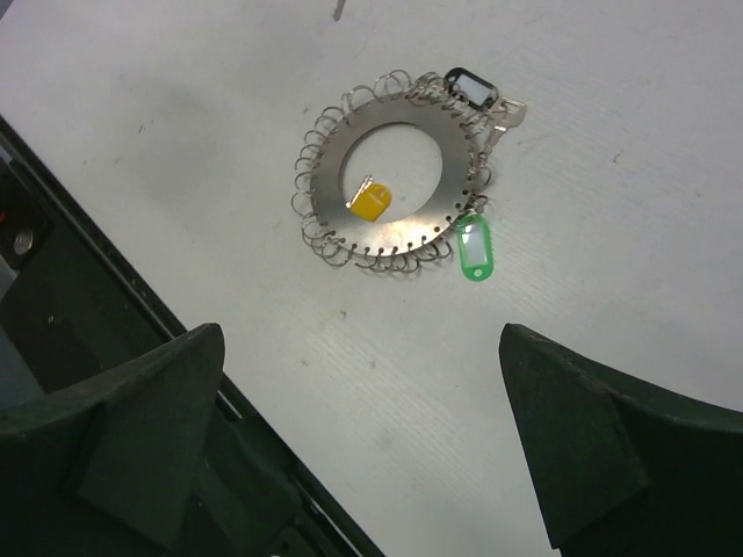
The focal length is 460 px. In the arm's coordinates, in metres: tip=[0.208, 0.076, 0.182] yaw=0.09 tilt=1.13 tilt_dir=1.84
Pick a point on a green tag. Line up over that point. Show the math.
Green tag: pixel (473, 231)
Where the gripper would land: (457, 360)
Gap right in the picture ≈ 0.015 m
Gap up in the picture ≈ 0.092 m
Picture right, in the arm's axes = (cos(yaw), sin(yaw)) = (cos(0.09), sin(0.09)) = (0.996, 0.090)
Picture up, in the arm's axes = (-sin(yaw), cos(yaw)) = (-0.090, 0.996)
Move = gap right * picture right + gap up * picture up = 0.015 * (0.996, 0.090) + 0.092 * (-0.090, 0.996) = (0.007, 0.093) m
Target = tip + move = (0.208, 0.076) + (0.007, 0.093) = (0.215, 0.169) m
Length of the move = sqrt(0.007^2 + 0.093^2) = 0.093 m
Lined up to begin with (within 0.02 m)? 0.093 >= 0.02, so no
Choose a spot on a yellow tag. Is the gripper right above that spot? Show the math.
Yellow tag: pixel (373, 197)
Where the gripper would land: (457, 360)
Gap right in the picture ≈ -0.061 m
Gap up in the picture ≈ 0.128 m
Picture right, in the arm's axes = (cos(yaw), sin(yaw)) = (cos(0.09), sin(0.09)) = (0.996, 0.090)
Picture up, in the arm's axes = (-sin(yaw), cos(yaw)) = (-0.090, 0.996)
Move = gap right * picture right + gap up * picture up = -0.061 * (0.996, 0.090) + 0.128 * (-0.090, 0.996) = (-0.072, 0.122) m
Target = tip + move = (0.208, 0.076) + (-0.072, 0.122) = (0.136, 0.198) m
Length of the move = sqrt((-0.072)^2 + 0.122^2) = 0.142 m
Lined up (within 0.02 m)? 0.142 >= 0.02, so no
